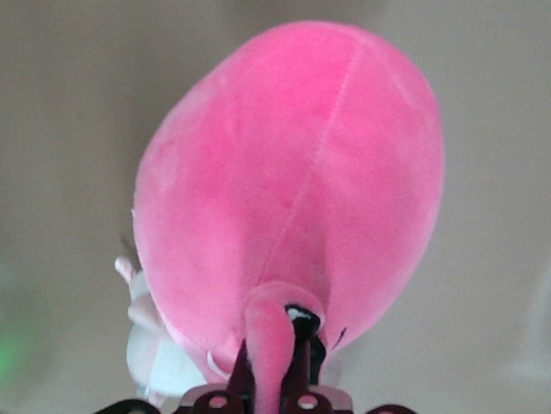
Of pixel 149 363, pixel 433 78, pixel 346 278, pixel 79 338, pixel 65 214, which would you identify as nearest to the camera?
pixel 346 278

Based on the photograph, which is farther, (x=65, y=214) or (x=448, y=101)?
(x=65, y=214)

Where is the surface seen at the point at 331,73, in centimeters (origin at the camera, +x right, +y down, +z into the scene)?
(2.2, -5.2, 18.3)

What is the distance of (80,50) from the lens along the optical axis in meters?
0.490

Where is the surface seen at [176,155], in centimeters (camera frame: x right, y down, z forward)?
(-3.9, -2.0, 19.2)

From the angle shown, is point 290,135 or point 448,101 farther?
point 448,101

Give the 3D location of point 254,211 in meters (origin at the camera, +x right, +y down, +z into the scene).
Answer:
(-0.007, 0.002, 0.166)

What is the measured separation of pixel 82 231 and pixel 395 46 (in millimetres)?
445

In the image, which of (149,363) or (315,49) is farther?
(149,363)

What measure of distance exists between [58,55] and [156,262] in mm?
397

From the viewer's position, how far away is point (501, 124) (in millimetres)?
443

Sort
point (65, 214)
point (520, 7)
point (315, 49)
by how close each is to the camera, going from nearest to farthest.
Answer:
point (315, 49) → point (520, 7) → point (65, 214)

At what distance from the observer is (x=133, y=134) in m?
0.532

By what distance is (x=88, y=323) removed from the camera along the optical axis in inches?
28.48

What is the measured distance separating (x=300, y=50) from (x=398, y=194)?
2.75 inches

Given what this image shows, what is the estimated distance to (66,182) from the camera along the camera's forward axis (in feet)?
1.924

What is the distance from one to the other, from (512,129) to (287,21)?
236 millimetres

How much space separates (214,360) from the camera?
0.166 metres

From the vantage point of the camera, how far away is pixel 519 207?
1.593 feet

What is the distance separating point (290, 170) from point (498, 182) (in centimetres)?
38.0

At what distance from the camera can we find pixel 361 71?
0.601 feet

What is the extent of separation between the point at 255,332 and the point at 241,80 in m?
0.104

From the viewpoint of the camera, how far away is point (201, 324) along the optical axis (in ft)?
0.566
